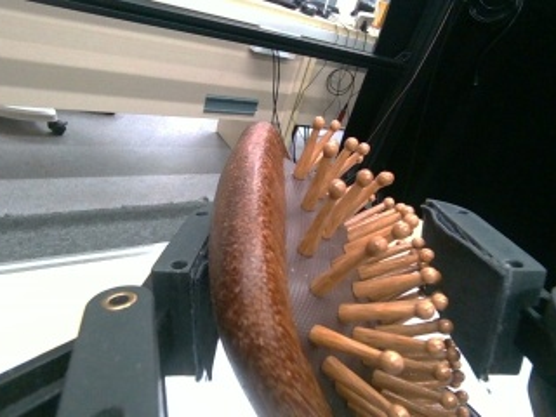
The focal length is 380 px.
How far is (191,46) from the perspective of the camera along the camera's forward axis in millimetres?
1195

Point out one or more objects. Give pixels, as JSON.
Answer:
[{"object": "wooden hairbrush", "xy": [266, 287]}]

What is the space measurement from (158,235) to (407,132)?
3.111 ft

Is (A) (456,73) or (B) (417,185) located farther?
(B) (417,185)

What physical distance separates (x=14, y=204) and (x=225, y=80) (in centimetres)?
78.8

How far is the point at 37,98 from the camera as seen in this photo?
1100 mm

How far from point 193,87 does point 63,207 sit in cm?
58.5

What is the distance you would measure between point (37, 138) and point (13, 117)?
4.43 inches

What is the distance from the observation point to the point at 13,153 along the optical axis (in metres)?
1.404

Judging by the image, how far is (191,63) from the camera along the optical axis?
123.2 centimetres

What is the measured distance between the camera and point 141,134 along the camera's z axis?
1.793 metres

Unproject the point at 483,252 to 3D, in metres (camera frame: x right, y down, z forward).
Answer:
(0.047, 0.010, 0.084)

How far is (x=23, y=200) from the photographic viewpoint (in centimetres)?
122.7

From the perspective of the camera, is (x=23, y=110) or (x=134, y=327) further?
(x=23, y=110)

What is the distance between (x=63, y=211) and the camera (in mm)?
1238

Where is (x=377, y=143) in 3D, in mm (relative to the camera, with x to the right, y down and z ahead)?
(364, -237, 1364)

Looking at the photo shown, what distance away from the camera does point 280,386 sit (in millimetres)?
64

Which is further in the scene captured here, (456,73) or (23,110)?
(23,110)
